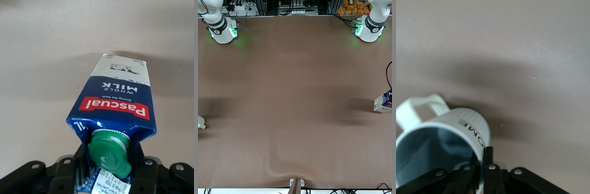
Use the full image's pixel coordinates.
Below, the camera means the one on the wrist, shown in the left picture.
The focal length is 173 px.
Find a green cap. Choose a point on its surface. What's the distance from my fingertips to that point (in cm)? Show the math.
Where the fingertips would meet: at (111, 154), depth: about 16.4 cm
Green cap: at (110, 151), depth: about 11.4 cm
Ahead = object depth - fingertip depth = 11.4 - 16.4 = -5.0 cm
Right of the fingertips: about 0.2 cm
Down from the fingertips: about -2.1 cm
Total distance = sqrt(ahead^2 + right^2 + down^2) = sqrt((-5.0)^2 + 0.2^2 + (-2.1)^2) = 5.4 cm
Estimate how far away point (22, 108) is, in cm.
40.6
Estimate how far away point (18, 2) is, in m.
0.311
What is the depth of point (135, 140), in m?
0.121
